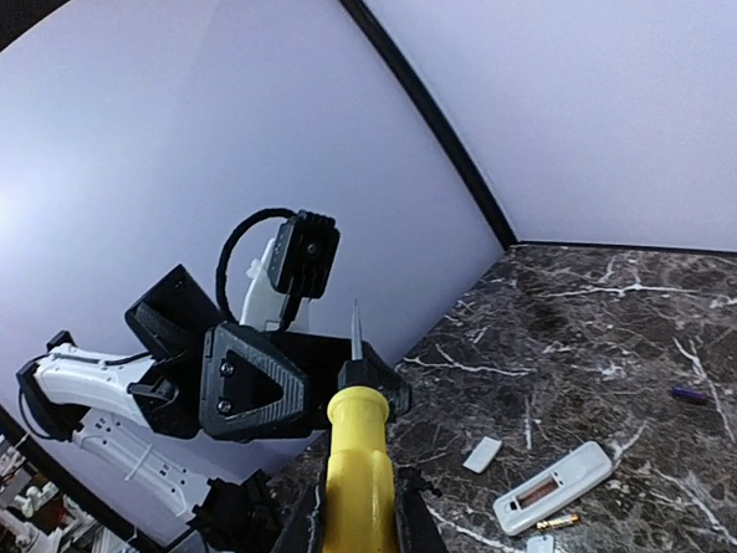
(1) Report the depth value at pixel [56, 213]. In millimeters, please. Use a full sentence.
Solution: Measured from the camera, pixel [56, 213] is 571 mm away.
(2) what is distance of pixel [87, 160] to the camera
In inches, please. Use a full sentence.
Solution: The z-distance from the camera to pixel [87, 160] is 23.1 in.
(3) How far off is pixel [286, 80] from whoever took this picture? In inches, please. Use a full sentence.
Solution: From the lens, pixel [286, 80] is about 28.4 in away.
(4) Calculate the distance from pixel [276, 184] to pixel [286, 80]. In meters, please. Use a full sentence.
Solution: As the crow flies, pixel [276, 184] to pixel [286, 80] is 0.201 m.
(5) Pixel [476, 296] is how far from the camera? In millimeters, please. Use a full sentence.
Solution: The camera is separated from pixel [476, 296] by 817 mm.
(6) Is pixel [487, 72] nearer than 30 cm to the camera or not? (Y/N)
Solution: N
